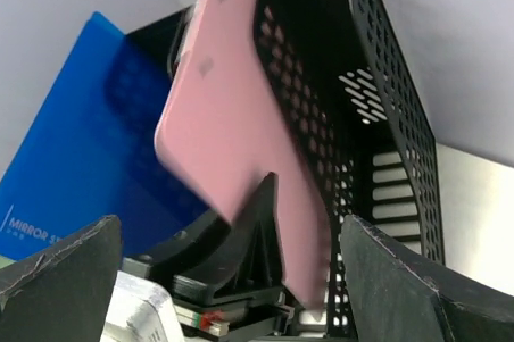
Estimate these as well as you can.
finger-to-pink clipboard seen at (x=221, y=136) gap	14.3 centimetres
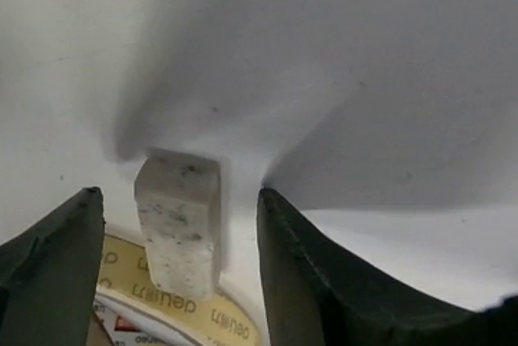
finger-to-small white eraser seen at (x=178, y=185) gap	0.7 centimetres
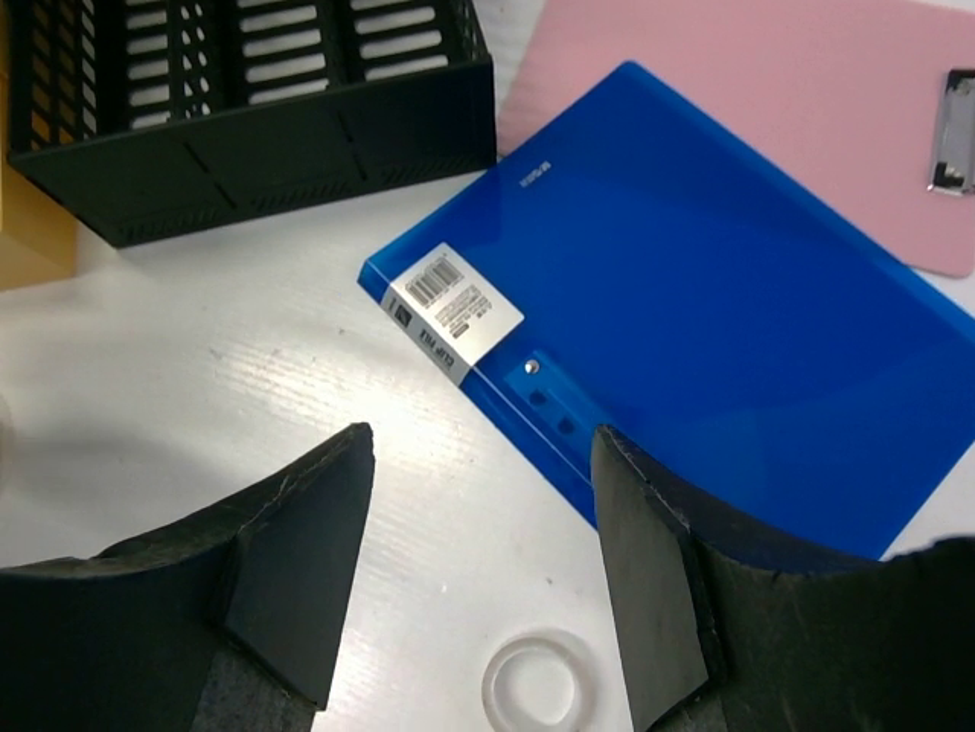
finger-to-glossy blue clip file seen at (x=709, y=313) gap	24.4 centimetres
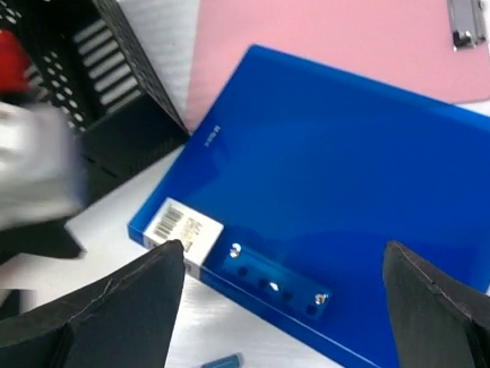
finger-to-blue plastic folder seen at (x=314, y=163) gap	27.3 centimetres
